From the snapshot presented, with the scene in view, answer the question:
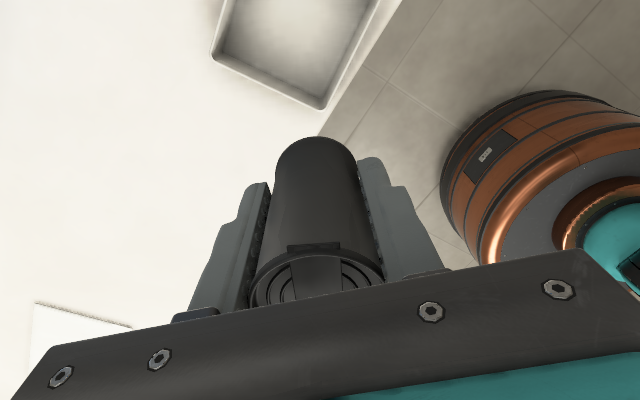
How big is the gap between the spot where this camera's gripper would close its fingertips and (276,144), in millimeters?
292

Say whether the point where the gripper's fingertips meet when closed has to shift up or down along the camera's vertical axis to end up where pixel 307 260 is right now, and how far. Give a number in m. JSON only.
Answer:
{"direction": "down", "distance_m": 0.021}

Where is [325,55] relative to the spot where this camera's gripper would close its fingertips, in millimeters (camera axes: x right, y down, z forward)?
(8, -157, 222)

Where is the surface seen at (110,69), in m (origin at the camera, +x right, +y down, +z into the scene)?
(-0.238, -0.148, 0.380)

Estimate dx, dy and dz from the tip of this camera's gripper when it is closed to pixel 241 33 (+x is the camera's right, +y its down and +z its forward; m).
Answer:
(-0.083, -0.175, 0.209)

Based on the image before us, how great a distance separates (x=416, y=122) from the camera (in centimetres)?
116.5

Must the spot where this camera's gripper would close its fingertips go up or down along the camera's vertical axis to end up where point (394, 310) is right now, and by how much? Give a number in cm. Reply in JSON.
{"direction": "down", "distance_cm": 2.4}

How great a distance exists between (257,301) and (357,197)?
51 mm

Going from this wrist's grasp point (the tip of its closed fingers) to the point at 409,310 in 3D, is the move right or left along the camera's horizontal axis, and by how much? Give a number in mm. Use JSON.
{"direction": "right", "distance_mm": 17}

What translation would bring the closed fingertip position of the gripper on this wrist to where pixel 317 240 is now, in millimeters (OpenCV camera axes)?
(1, 16, -61)

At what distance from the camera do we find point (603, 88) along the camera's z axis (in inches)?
44.12

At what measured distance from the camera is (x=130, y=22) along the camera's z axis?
35.6 centimetres

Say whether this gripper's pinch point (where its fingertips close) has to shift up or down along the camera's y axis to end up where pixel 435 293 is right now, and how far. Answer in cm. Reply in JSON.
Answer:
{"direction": "down", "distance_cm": 2.2}

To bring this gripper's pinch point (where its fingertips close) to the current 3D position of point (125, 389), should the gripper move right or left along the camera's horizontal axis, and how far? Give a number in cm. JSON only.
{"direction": "left", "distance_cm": 3.2}

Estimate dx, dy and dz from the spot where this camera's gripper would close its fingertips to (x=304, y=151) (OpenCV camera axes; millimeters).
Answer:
(-5, -16, -6)

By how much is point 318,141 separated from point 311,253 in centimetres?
8.0

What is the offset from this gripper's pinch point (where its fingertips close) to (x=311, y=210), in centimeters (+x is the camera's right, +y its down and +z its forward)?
(-0.1, 0.8, -4.8)

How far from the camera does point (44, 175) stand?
446mm

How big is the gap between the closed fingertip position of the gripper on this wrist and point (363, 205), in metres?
0.034

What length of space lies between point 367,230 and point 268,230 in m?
0.032
